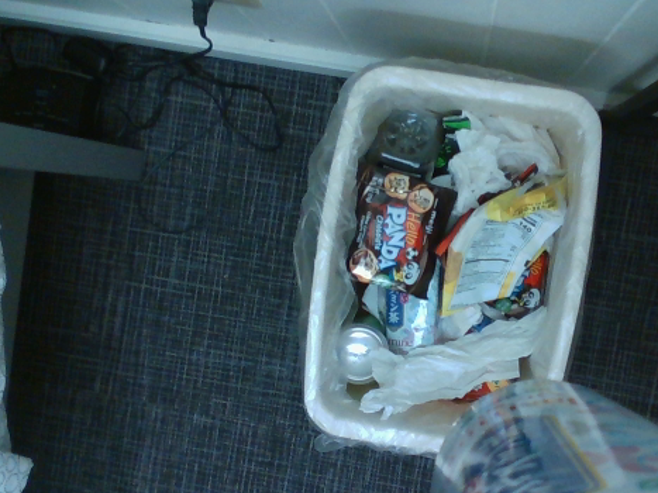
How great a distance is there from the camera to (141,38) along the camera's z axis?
96.4cm

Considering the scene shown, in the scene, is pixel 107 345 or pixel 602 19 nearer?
pixel 602 19

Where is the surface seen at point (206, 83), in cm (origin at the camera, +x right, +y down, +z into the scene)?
(-13.6, -18.2, 97.0)

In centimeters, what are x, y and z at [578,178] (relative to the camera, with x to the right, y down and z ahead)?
(22.5, -6.2, 76.3)

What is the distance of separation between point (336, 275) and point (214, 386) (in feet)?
0.917

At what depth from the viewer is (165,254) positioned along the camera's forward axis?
99.1 cm

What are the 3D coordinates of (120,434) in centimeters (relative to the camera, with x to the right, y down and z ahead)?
(-24.2, 22.0, 101.3)

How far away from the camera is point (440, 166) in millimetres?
820

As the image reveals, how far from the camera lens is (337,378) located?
0.848 m

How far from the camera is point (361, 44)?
0.897 metres

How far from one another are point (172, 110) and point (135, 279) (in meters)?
0.198

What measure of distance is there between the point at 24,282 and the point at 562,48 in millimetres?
651

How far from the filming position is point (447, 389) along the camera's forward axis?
85.0 cm

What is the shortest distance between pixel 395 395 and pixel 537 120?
299 mm

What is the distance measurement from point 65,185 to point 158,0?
0.264 metres

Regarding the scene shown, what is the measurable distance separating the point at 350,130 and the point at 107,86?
1.157 ft

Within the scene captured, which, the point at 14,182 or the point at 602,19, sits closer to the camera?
the point at 602,19

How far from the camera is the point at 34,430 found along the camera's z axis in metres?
1.027

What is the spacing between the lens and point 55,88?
93.9cm

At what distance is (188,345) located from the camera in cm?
99.5
